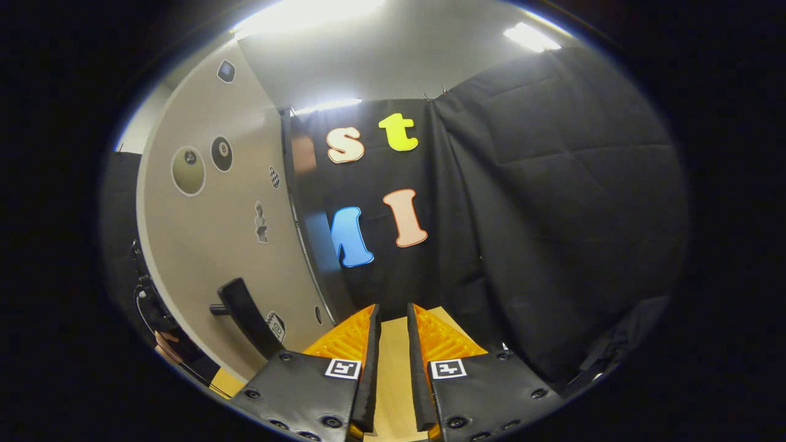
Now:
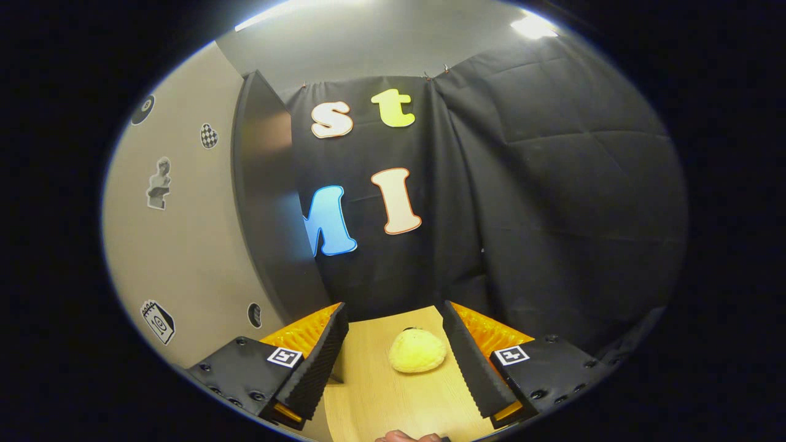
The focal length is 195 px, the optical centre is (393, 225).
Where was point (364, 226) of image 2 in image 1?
[378, 240]
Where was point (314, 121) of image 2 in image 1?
[330, 147]
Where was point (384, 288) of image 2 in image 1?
[397, 293]
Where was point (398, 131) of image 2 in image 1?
[404, 154]
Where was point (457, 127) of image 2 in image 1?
[456, 150]
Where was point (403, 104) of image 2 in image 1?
[407, 128]
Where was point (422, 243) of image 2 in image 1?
[428, 253]
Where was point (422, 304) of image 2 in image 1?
[431, 305]
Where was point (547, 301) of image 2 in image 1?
[539, 297]
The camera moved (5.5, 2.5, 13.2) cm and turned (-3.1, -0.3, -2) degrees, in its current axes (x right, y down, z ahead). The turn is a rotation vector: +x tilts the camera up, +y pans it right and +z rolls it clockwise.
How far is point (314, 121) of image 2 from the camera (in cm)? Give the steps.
In image 1: (330, 147)
Lens distortion: too large to triangulate
Estimated depth ≈ 71.3 cm
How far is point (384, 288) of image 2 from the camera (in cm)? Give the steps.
In image 1: (397, 293)
Lens distortion: too large to triangulate
Estimated depth ≈ 83.1 cm
